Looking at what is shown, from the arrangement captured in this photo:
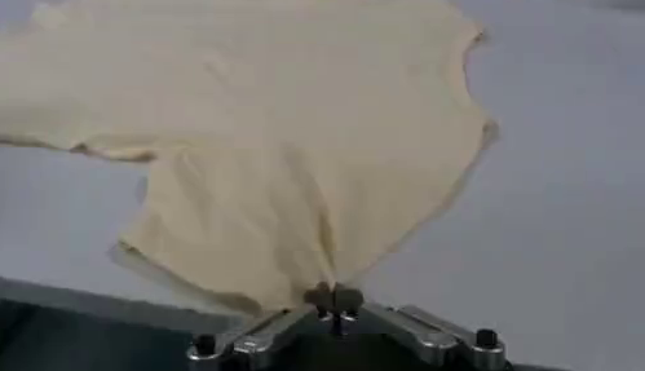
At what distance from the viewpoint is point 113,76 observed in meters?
0.41

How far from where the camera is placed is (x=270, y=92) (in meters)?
0.38

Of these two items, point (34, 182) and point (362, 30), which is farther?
point (362, 30)

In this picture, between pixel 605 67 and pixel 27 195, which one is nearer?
pixel 27 195

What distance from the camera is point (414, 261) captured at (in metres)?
0.25

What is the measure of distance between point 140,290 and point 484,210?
214 mm

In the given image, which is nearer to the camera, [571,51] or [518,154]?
[518,154]

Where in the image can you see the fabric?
(279, 129)

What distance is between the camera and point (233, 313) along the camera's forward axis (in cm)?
22.0

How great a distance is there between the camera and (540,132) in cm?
34.3

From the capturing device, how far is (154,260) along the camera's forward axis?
0.24 metres

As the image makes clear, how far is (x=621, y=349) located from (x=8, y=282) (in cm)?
32.8

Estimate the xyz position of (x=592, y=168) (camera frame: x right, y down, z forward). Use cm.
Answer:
(19.5, -1.2, 30.8)

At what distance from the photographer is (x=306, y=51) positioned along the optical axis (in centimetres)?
43.7

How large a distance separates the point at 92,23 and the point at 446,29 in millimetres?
396

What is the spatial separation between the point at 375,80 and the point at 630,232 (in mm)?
232

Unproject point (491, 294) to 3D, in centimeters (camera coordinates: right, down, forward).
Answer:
(9.1, 5.8, 22.7)

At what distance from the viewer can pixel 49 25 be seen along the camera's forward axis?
49.4 centimetres
